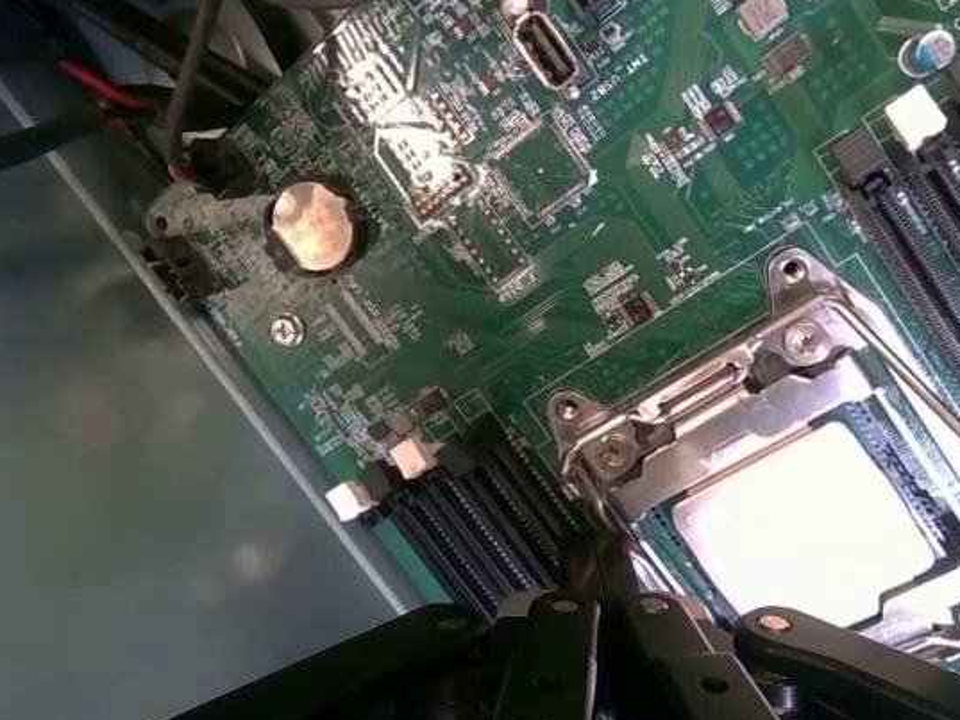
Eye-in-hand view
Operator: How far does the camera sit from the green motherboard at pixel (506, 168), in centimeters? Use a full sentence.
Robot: Measured from the camera, the green motherboard at pixel (506, 168) is 15 centimeters away.
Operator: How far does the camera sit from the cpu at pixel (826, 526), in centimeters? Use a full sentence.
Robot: Measured from the camera, the cpu at pixel (826, 526) is 15 centimeters away.
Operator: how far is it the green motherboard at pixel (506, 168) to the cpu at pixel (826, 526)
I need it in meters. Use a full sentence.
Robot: Going straight from the green motherboard at pixel (506, 168) to the cpu at pixel (826, 526) covers 0.10 meters.
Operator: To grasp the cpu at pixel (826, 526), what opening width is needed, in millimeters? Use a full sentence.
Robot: Width-wise, the cpu at pixel (826, 526) comes in at 43 millimeters.
